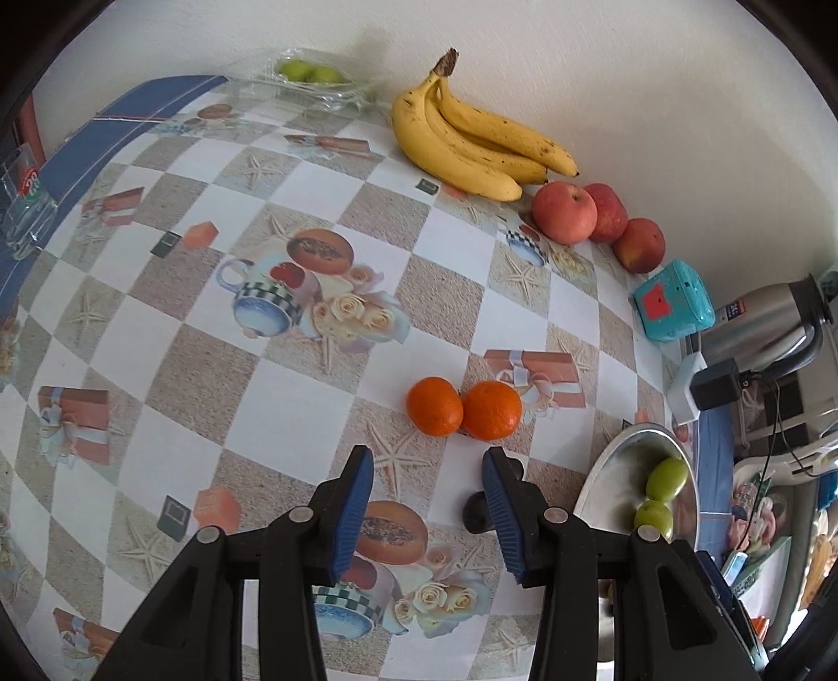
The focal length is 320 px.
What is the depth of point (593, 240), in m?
0.345
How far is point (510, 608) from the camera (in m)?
0.179
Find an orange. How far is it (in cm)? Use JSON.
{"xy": [434, 407], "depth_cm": 17.8}
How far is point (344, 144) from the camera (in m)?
0.267
